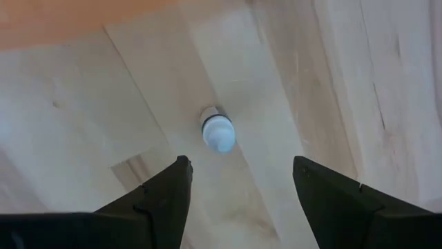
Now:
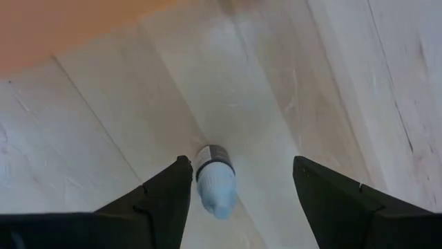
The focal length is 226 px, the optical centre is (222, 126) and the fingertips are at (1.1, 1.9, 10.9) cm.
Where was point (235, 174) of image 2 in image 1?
[234, 128]
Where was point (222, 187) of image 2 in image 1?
[223, 132]
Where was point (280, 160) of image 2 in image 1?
[277, 125]
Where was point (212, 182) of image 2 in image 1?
[215, 129]
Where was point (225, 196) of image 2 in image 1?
[225, 138]
